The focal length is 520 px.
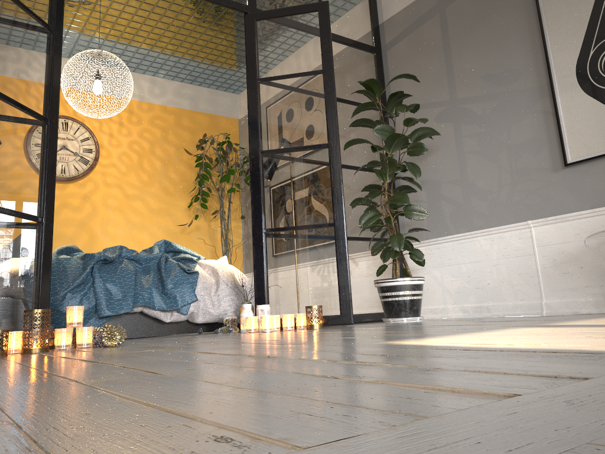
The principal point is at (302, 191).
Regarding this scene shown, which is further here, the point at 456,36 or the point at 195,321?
the point at 456,36

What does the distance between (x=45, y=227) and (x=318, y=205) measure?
1654mm

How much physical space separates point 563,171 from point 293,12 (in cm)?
216

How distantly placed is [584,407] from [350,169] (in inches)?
146

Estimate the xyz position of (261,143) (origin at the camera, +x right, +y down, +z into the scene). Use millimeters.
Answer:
(-291, -339, 3702)

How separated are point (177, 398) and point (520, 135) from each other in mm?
3301

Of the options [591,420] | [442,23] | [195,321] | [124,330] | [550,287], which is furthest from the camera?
[442,23]

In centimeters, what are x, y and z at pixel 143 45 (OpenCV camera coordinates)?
(-170, -155, 559)

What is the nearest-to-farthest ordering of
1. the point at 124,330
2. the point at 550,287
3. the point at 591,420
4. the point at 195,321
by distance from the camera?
1. the point at 591,420
2. the point at 124,330
3. the point at 550,287
4. the point at 195,321

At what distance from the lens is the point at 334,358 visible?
119 centimetres

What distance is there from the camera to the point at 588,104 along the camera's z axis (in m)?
3.15

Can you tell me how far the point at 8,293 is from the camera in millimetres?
2465

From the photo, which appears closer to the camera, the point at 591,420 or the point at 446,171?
the point at 591,420

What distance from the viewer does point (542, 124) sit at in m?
3.40

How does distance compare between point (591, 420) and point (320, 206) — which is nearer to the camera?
point (591, 420)

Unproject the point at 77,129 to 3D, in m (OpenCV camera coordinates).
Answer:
(-2.41, -0.66, 5.61)

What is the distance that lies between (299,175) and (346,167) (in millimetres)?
691

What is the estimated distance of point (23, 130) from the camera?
268cm

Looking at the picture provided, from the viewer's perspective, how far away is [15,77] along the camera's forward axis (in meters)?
2.66

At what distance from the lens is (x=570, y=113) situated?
3233 mm

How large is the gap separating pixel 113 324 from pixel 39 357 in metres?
1.47

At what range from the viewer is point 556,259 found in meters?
3.25

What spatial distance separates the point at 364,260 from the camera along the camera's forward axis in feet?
13.4
